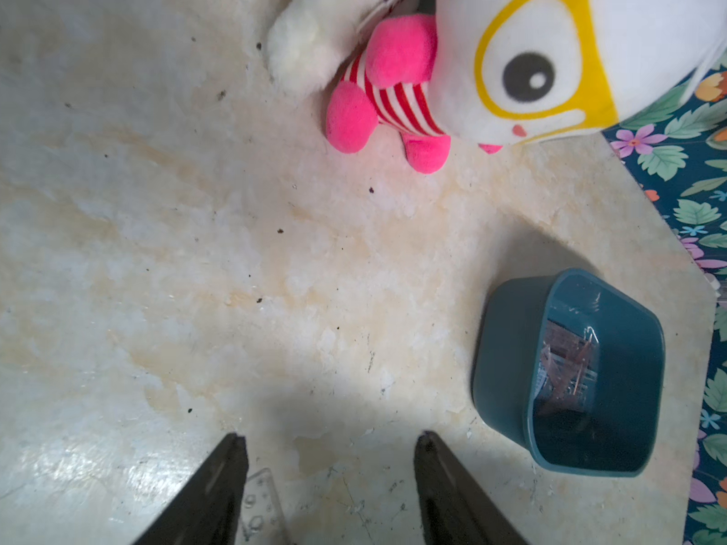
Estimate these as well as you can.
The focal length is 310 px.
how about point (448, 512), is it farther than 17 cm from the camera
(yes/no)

No

